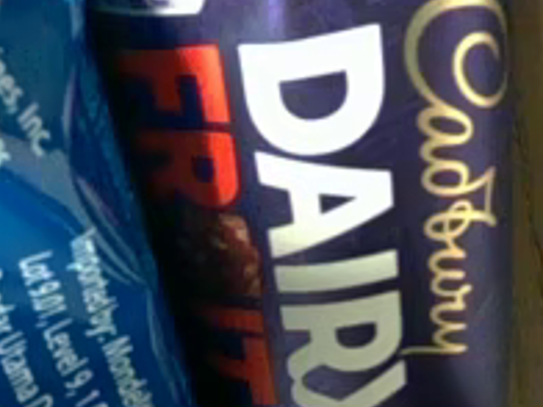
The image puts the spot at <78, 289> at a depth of six centimetres.
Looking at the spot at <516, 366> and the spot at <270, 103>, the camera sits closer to the spot at <270, 103>.
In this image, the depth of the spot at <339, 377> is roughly eight centimetres.
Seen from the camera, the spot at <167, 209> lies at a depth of seven centimetres.
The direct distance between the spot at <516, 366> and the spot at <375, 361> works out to four centimetres.
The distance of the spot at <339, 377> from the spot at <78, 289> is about three centimetres.
